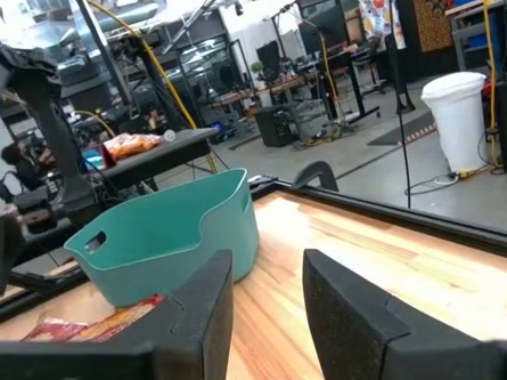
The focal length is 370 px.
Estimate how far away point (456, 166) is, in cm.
241.5
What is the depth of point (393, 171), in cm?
286.6
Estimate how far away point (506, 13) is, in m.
2.37
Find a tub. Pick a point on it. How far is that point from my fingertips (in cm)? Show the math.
Where the fingertips would meet: pixel (272, 261), depth ≈ 10.9 cm
Tub: pixel (170, 239), depth ≈ 67.3 cm
Forward = object depth - fingertip depth = 67.3 - 10.9 = 56.4 cm
Right of the fingertips ≈ -13.1 cm
Down from the fingertips ≈ 5.5 cm
Total distance = √(forward² + right² + down²) = √(56.4² + (-13.1)² + 5.5²) = 58.2 cm
